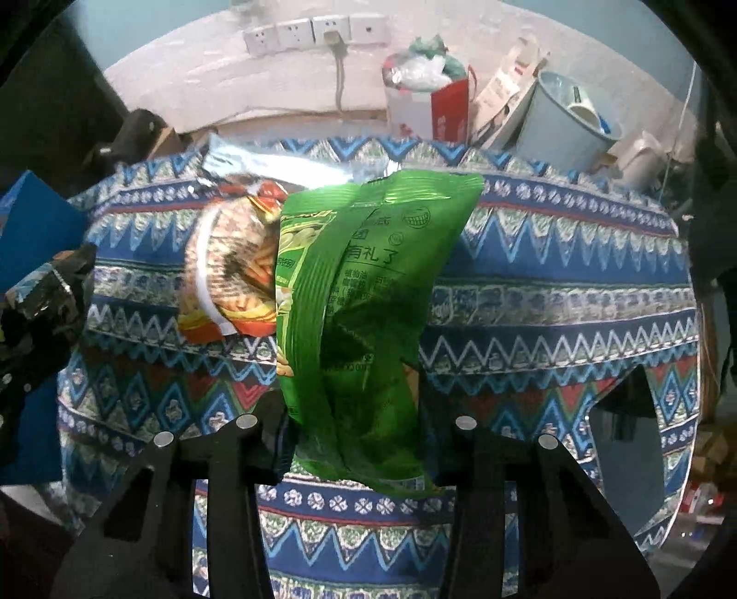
Can you tell me whether the surface at (525, 172) or the surface at (316, 212) is closer to the camera?
Answer: surface at (316, 212)
Estimate the distance from the camera to the surface at (503, 423). In inches, please. A rough figure will do.
Answer: 6
If I'm looking through this camera, how far away is the surface at (360, 291)? In inches, please. A rough figure will do.
Answer: 3
Between the surface at (225, 478) and the surface at (494, 292), which is nearer the lens?
Answer: surface at (225, 478)
